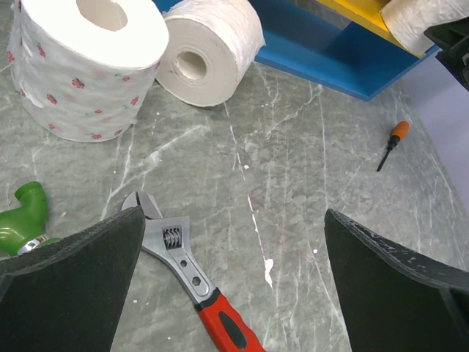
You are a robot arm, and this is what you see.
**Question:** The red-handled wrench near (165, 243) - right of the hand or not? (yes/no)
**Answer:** no

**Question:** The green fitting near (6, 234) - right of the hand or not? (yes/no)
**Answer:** no

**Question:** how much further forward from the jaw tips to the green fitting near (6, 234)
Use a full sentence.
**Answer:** Ignoring sideways offset, the green fitting near (6, 234) is ahead of the fingertips along the approach axis by 2.9 cm.

